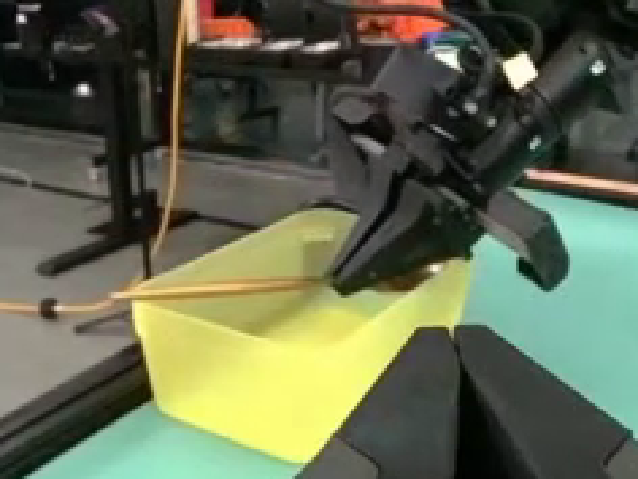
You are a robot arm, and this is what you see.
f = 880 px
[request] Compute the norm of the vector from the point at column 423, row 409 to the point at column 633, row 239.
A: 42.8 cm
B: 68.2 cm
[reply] B
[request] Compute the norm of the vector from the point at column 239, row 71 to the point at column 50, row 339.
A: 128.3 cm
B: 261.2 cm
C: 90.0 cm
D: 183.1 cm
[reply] C
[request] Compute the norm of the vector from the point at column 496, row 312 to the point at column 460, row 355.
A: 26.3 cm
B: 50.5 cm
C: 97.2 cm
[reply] B
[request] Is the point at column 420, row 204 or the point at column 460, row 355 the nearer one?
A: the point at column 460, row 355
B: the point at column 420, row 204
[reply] A
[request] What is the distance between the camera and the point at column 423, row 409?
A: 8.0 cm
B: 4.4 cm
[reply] A
